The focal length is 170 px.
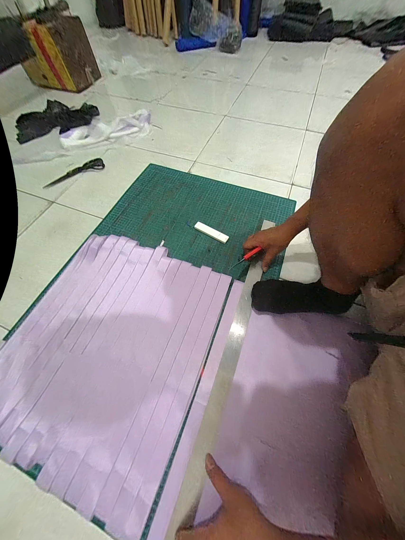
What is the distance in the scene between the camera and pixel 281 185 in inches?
26.06

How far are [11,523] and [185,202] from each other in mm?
792

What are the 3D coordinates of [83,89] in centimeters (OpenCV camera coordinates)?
(-67.6, -102.1, 97.9)

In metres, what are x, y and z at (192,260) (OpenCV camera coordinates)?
(-0.030, -0.029, 0.515)

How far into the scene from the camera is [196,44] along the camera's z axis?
128.1cm

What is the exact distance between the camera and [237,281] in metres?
0.482

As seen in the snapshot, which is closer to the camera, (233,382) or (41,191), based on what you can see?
(233,382)

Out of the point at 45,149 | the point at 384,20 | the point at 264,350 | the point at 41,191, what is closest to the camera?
the point at 264,350

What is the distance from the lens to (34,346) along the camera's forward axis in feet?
1.339

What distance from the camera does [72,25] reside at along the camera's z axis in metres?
0.820

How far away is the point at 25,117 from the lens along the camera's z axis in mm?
773

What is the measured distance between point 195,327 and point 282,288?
0.250m

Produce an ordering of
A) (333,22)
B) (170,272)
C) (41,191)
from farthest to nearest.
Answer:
(333,22) → (41,191) → (170,272)

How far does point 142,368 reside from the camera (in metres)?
0.394

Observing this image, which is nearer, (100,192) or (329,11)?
(100,192)

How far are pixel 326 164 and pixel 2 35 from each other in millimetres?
1506

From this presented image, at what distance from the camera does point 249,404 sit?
370 millimetres

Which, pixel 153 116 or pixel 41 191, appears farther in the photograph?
pixel 153 116

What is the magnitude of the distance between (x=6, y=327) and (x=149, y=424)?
431 millimetres

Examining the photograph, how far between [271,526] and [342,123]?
490mm

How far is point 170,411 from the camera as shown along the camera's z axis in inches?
14.17

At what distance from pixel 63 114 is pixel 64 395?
3.785 ft

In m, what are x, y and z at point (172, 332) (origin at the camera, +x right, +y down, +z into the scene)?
(-0.074, 0.156, 0.429)
